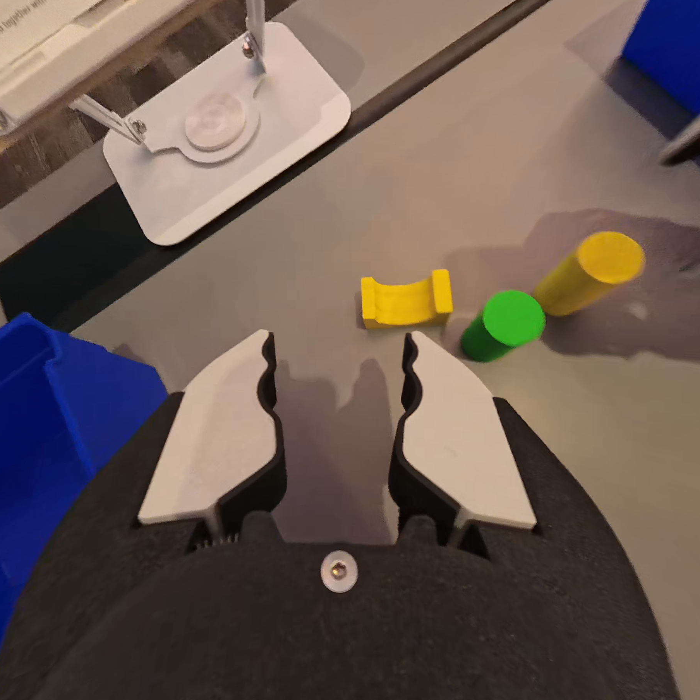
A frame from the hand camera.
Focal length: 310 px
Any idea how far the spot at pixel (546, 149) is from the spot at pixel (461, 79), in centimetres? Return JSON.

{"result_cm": 10.0}

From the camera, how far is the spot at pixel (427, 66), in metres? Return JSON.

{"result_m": 0.286}

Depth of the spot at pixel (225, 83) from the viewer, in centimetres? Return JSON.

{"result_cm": 30.6}

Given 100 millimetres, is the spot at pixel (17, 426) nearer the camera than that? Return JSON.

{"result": false}

